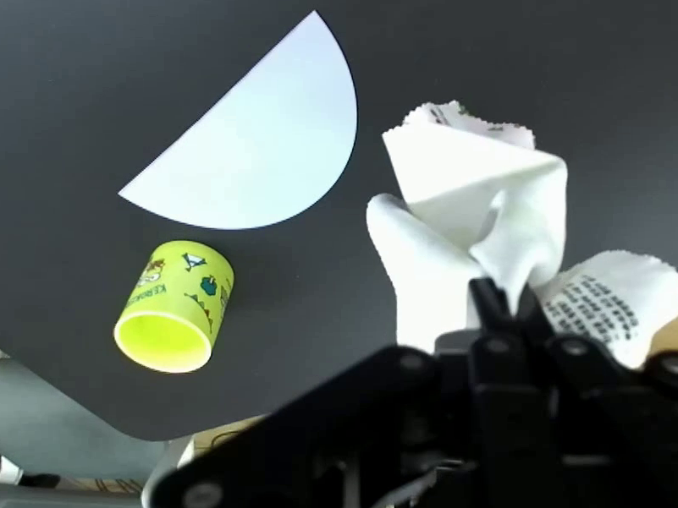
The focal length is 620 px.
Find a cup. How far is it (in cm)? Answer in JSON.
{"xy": [173, 309], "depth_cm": 54.4}
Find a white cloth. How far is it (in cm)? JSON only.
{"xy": [501, 248], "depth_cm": 16.4}
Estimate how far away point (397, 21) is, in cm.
45.2
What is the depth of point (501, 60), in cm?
46.9
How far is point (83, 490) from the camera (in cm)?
169.6
